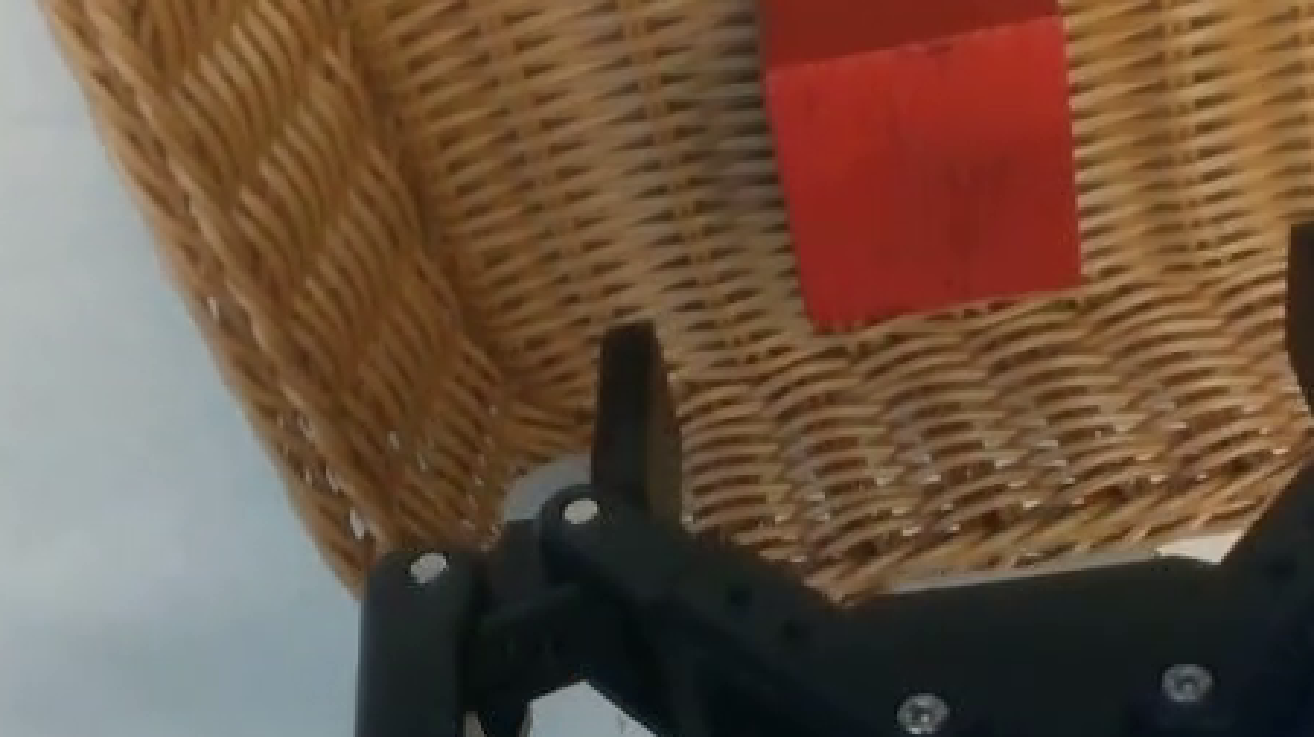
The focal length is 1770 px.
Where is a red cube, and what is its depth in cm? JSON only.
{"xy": [913, 45], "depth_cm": 28.5}
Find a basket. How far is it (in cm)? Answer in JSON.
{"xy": [421, 80], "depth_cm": 34.2}
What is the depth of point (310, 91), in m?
0.329
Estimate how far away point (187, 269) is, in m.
0.309
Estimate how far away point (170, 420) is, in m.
0.404
